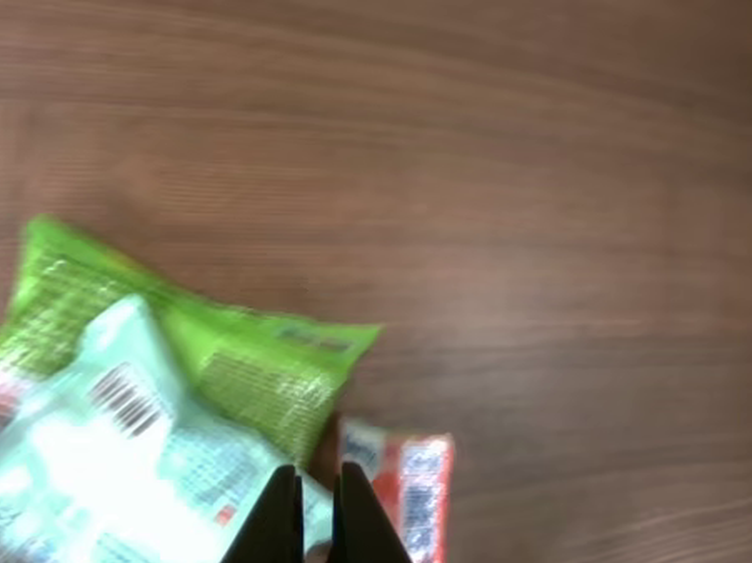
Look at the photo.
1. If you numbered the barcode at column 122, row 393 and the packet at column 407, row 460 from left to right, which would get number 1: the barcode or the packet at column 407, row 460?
The barcode.
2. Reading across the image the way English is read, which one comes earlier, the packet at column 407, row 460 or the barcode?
The barcode.
